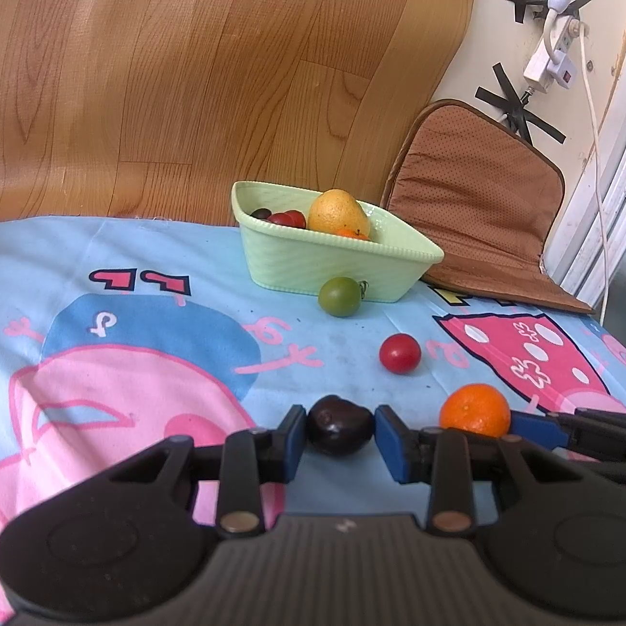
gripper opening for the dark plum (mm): 28
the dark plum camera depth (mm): 143
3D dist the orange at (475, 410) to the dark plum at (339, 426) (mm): 72
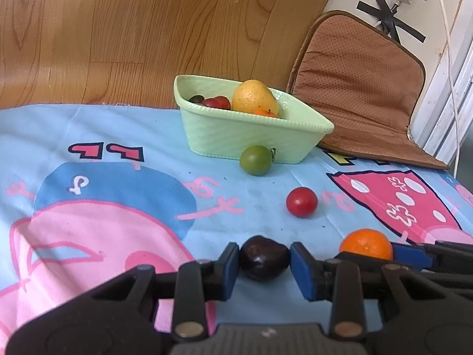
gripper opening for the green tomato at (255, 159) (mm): 31
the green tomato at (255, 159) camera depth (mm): 244
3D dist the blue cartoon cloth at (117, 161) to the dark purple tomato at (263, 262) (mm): 159
